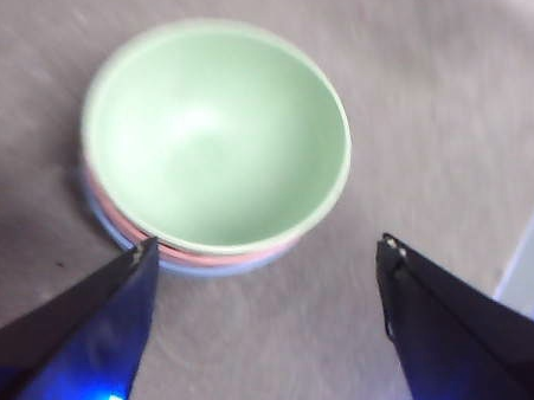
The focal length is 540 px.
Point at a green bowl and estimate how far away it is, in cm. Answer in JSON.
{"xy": [216, 134], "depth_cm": 39.6}
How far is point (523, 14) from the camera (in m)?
0.625
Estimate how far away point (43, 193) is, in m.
0.380
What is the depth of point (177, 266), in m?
0.342
